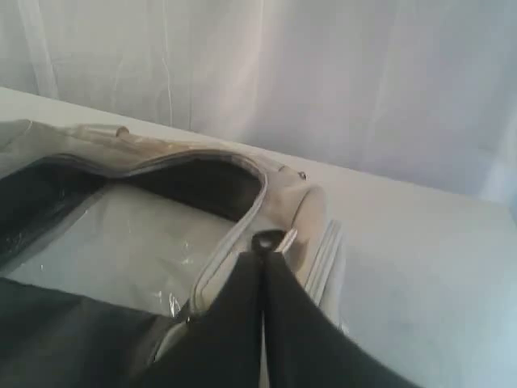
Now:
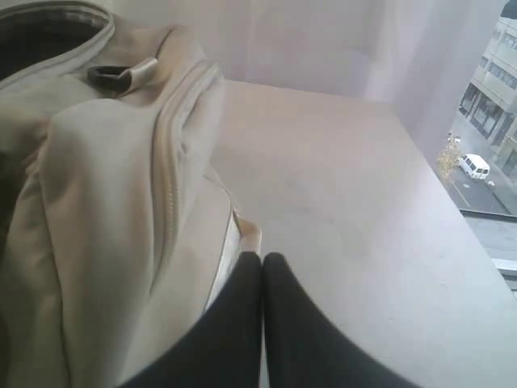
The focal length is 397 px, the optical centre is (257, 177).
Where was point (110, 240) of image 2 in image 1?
out of view
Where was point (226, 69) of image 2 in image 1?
[344, 155]
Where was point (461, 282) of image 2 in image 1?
out of view
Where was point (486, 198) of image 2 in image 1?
out of view
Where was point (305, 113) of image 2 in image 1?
[415, 214]
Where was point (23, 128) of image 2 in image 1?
hidden
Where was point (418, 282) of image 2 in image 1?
out of view
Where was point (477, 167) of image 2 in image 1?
out of view
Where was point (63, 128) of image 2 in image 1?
hidden
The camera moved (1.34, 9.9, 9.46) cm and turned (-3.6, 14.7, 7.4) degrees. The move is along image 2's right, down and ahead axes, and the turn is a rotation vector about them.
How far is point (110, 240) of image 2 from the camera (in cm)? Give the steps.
In image 1: out of view, so can't triangulate
Depth ≈ 14.1 cm
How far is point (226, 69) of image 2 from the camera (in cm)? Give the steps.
In image 1: (344, 155)
Lens distortion: small
Corrected for the turn = (344, 155) rotated by (3.6, -14.7, -7.4) degrees = (236, 126)
Disparity in y = 126 − 69 = 57 px
Pixels from centre = 126 − 177 = -51 px
Depth = (focal length × move down − pixels from centre × move ahead) ÷ disparity = (397 × 9.9 − (-51) × 9.46) ÷ 57 = (3930.3 − (-482.46)) ÷ 57 = 4412.76 ÷ 57 = 77.4 cm
